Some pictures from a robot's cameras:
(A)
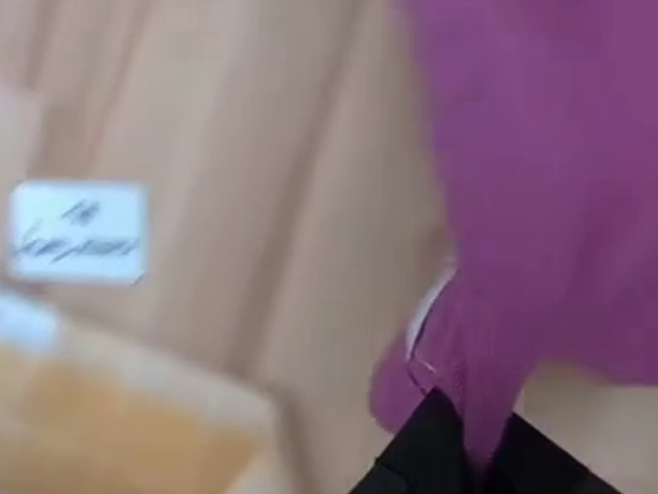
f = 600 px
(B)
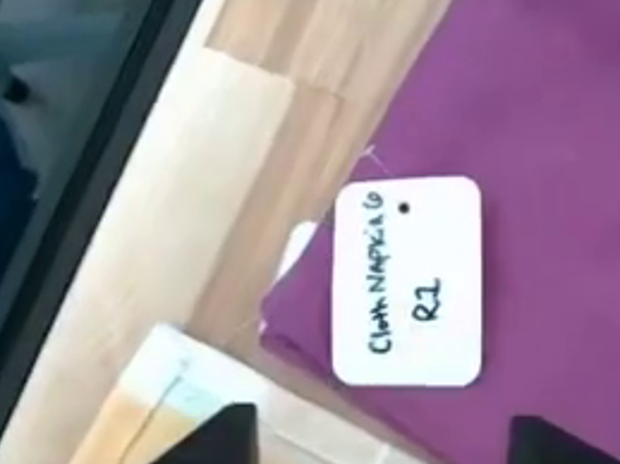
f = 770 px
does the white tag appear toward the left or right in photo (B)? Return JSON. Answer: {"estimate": "right"}
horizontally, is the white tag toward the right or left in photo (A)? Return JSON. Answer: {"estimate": "left"}
